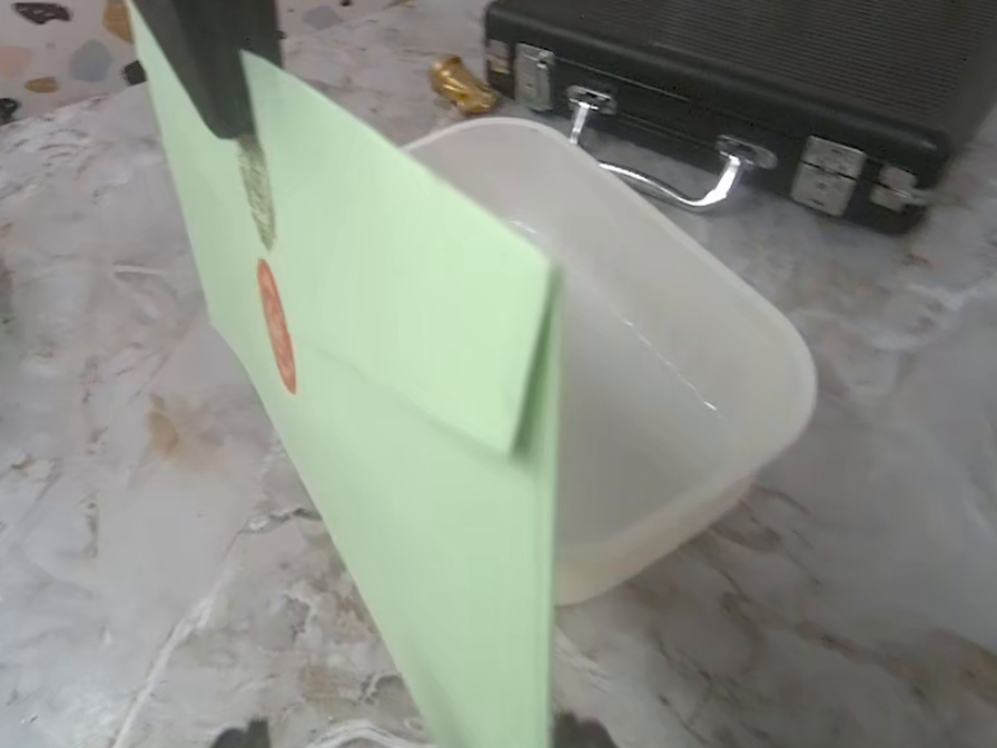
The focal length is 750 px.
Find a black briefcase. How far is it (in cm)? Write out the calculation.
Position in the image: (802, 58)
Endpoints: (485, 20), (989, 109)
Size in the image = √((989 - 485)² + (109 - 20)²) = 512 px
Actual size ≈ 29.3 cm
Depth = focal length · actual size / size in the image = 750 · 29.3 / 512 = 42.9 cm
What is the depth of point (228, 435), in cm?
38.9
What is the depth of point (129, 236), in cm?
50.6
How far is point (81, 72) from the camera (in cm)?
68.4
